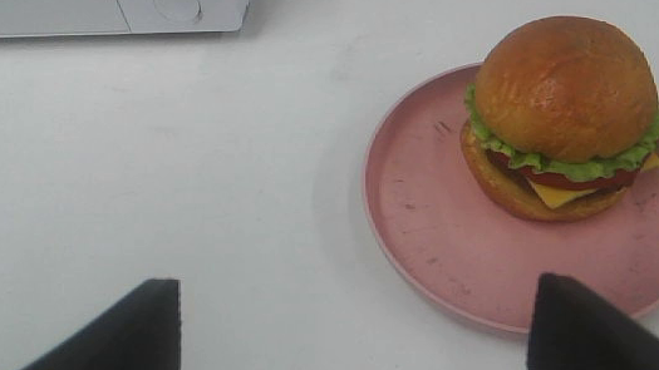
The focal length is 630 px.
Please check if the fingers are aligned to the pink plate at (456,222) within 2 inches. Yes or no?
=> No.
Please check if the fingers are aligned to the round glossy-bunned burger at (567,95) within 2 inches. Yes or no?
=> No.
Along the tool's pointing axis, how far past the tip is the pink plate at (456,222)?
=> 25.3 centimeters.
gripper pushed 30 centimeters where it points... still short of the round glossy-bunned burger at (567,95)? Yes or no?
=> No.
